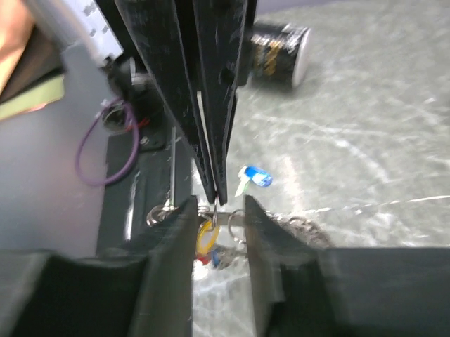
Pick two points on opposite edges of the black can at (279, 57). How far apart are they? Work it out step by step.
Physical size: about 9.5 cm
Edges: (278, 81), (282, 25)
Apparent size = sqrt((282 - 278)^2 + (81 - 25)^2) = 56 px
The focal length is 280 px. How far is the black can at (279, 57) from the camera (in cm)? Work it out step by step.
Depth = focal length * physical size / apparent size = 280 * 9.5 / 56 = 47.5 cm
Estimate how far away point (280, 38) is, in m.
0.47
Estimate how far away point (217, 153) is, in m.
0.15
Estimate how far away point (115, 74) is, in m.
0.42
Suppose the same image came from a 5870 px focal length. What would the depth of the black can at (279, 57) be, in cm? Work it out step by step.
Depth = focal length * physical size / apparent size = 5870 * 9.5 / 56 = 995.8 cm
